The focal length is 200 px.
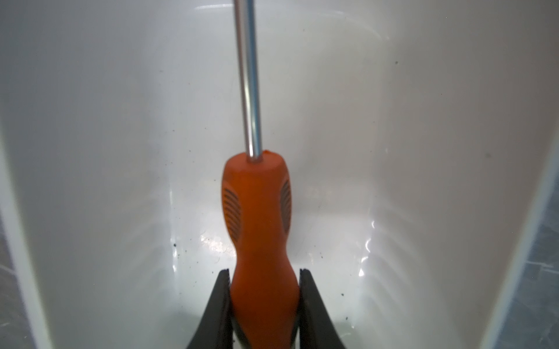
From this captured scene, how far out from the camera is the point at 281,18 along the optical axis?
101mm

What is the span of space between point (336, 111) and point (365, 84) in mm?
21

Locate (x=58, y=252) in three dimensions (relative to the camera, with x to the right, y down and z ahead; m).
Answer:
(-0.079, 0.027, 0.071)

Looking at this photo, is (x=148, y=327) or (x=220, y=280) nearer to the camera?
(x=220, y=280)

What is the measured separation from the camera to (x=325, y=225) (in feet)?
0.42

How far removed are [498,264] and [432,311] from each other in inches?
1.64

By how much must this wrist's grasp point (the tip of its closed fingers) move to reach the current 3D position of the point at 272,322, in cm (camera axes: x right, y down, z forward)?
(-0.2, 0.2, -2.2)

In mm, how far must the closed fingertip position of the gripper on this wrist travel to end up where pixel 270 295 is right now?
24

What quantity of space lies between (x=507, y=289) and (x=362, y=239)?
0.226ft

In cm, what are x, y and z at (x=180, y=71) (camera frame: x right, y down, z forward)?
(-5.1, -5.0, 10.4)

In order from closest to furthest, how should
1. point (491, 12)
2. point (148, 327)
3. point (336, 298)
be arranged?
point (491, 12), point (148, 327), point (336, 298)

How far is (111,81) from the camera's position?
8.5 cm

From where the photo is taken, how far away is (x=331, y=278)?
139mm

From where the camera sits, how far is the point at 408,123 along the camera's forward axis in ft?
0.34

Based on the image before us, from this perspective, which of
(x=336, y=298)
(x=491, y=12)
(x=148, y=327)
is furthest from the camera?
(x=336, y=298)

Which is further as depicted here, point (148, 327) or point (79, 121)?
point (148, 327)

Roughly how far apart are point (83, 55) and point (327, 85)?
0.11m

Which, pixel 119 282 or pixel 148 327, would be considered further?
pixel 148 327

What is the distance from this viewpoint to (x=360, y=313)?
14.3 centimetres

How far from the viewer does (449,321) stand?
0.278 ft

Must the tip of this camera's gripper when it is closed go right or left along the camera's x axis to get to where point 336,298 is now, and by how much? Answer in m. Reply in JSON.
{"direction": "right", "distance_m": 0.044}

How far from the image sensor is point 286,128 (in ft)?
0.38

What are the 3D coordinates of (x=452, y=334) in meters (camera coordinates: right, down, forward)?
(0.076, 0.065, 0.083)

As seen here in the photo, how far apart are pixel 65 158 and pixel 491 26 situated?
0.505 ft

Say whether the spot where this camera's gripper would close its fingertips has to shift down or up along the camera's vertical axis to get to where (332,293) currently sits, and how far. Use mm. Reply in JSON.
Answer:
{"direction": "down", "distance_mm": 31}

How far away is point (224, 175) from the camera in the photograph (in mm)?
72

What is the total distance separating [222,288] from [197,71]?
100 millimetres
